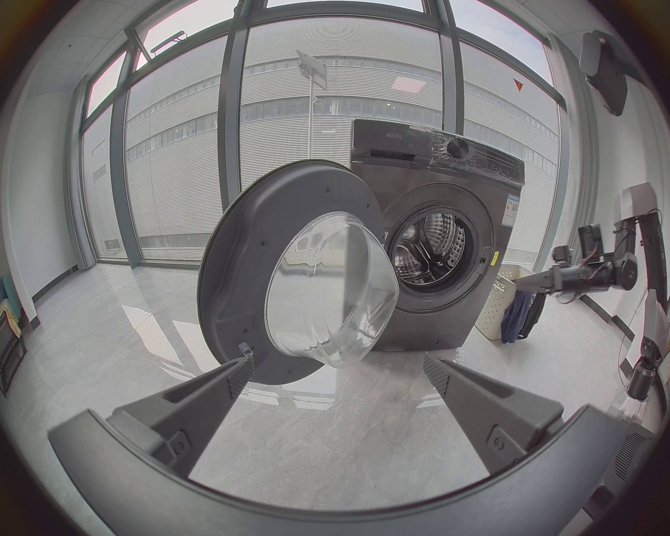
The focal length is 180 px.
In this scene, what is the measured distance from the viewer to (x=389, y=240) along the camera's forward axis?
1.731 ft

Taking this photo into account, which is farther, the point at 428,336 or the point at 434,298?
the point at 428,336

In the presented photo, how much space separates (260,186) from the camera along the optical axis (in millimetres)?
195

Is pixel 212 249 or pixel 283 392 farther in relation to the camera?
pixel 283 392

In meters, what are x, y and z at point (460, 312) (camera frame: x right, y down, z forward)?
(0.499, 0.176, 0.621)

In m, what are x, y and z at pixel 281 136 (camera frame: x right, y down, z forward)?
(-0.348, -0.865, 1.009)

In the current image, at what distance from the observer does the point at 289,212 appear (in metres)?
0.225

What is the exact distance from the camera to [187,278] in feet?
4.032

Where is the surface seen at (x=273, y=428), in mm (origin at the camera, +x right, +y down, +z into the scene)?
(-194, 509, 441)

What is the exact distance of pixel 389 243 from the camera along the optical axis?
530 mm

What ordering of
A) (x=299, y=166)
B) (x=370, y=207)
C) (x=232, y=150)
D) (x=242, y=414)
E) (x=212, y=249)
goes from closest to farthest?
(x=212, y=249), (x=299, y=166), (x=370, y=207), (x=242, y=414), (x=232, y=150)

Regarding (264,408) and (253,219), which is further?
(264,408)

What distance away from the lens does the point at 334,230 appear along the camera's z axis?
27.2 centimetres

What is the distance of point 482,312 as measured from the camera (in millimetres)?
811

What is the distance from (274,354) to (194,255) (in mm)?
1634

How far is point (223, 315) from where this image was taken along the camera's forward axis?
199mm

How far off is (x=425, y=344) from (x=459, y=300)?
0.246 m

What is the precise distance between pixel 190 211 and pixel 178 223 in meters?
0.209

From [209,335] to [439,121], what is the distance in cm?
153.9

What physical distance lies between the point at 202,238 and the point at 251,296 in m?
1.515

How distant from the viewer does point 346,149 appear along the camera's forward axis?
1.041m

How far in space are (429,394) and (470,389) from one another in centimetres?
71.9

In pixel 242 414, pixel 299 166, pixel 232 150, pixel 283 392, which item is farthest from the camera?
pixel 232 150
